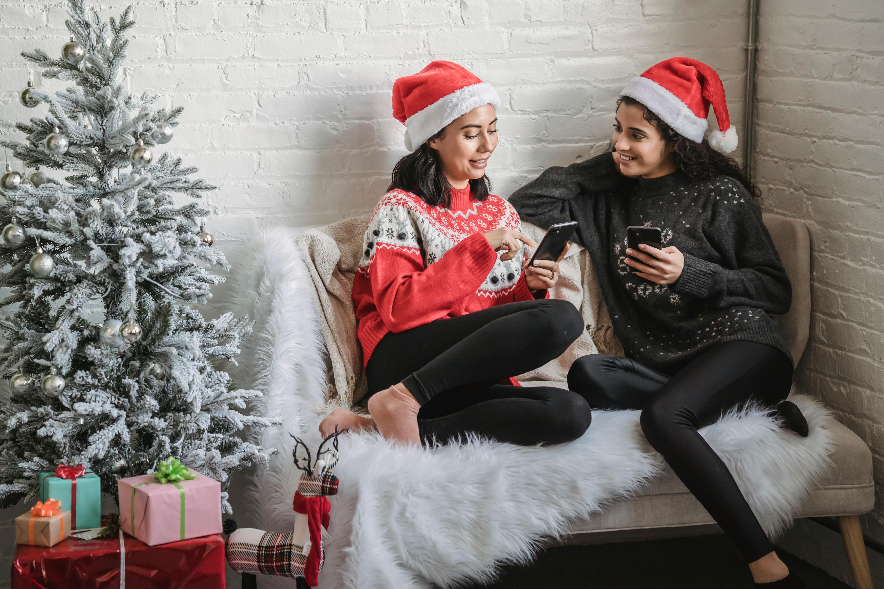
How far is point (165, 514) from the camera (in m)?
3.76
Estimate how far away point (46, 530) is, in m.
3.72
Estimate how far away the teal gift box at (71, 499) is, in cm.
378.5
